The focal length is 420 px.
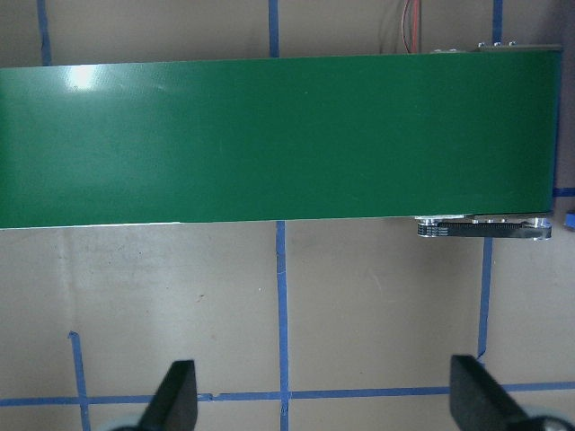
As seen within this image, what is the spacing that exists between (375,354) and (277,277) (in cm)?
15.0

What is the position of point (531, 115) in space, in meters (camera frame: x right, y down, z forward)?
(0.225, -0.093, 0.387)

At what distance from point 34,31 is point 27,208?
7.55 inches

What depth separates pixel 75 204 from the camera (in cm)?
39.7

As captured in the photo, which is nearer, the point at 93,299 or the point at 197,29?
the point at 197,29

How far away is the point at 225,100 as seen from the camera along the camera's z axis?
15.08 inches

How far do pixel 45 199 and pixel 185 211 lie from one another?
0.13 metres

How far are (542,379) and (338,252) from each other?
29.7cm

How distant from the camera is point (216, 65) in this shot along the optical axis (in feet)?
1.24

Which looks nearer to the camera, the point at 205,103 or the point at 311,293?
the point at 205,103

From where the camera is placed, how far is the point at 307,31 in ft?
1.44

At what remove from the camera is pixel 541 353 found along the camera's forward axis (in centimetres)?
49.9

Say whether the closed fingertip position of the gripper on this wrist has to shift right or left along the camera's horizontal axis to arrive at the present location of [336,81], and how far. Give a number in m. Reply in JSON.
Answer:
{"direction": "right", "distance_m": 0.031}

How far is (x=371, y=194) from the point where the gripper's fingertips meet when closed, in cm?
25.6

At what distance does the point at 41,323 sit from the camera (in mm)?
488

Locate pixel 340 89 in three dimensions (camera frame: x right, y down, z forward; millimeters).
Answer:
(46, -115, 380)

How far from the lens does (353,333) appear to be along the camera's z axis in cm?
49.3

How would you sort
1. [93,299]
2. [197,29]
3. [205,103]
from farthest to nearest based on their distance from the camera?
[93,299], [197,29], [205,103]

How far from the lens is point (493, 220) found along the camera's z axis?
41.0 centimetres

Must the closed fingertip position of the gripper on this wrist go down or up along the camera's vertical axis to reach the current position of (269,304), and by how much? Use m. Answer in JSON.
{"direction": "down", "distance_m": 0.047}

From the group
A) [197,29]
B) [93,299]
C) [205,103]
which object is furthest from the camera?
[93,299]

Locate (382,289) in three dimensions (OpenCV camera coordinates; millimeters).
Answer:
(108, 86, 485)

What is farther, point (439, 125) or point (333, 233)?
point (333, 233)

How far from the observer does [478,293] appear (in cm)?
48.7

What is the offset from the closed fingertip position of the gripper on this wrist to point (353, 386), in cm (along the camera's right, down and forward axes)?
(6.5, 14.9, 34.4)

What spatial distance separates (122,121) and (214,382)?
31.6 cm

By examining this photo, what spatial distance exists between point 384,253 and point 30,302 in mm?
412
